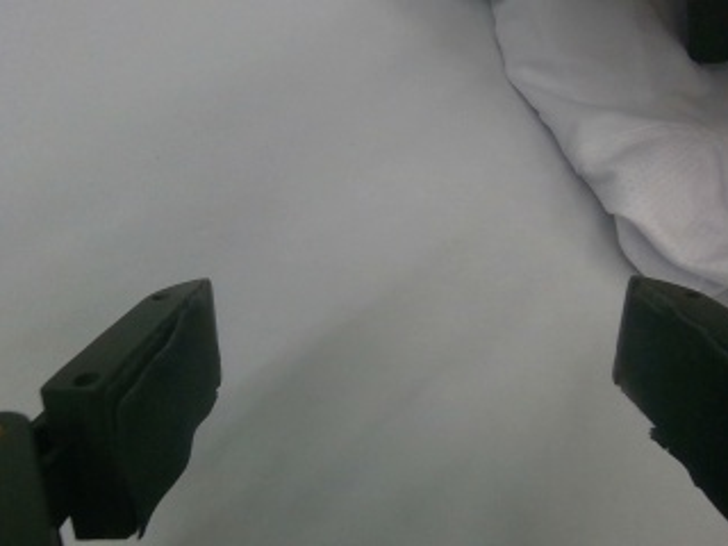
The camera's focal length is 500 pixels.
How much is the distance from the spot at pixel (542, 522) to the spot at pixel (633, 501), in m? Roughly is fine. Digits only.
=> 0.03
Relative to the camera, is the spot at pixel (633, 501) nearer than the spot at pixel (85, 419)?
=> No
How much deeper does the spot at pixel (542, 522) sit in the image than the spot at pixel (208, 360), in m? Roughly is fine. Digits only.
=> 0.04
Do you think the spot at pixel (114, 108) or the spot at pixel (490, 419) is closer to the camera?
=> spot at pixel (490, 419)
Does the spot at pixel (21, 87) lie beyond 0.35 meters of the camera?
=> No
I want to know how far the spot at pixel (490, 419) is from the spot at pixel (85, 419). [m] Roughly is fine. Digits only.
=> 0.11
